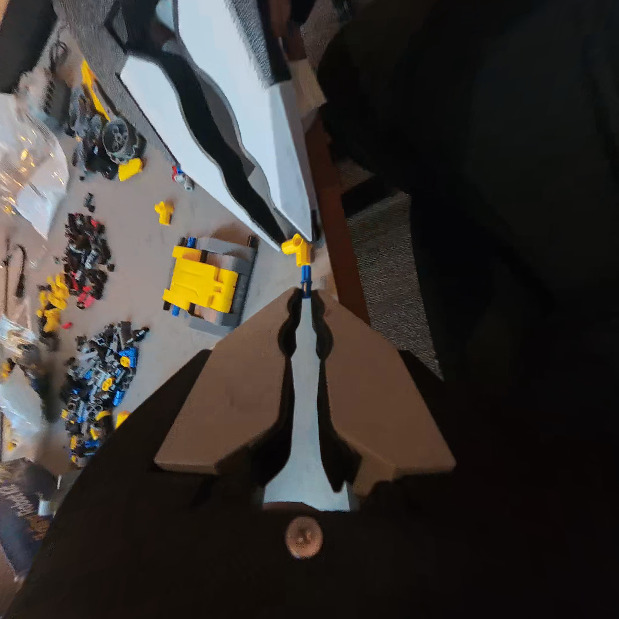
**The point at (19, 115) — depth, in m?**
Roughly 0.396 metres from the viewpoint.

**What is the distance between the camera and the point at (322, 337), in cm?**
Its depth is about 10.4 centimetres.

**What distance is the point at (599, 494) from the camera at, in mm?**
The depth is 171 millimetres.

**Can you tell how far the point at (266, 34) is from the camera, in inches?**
Looks like 4.2 inches.

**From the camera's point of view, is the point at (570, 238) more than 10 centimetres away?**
Yes

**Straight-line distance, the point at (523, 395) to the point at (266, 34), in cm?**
It's about 26.6 centimetres.

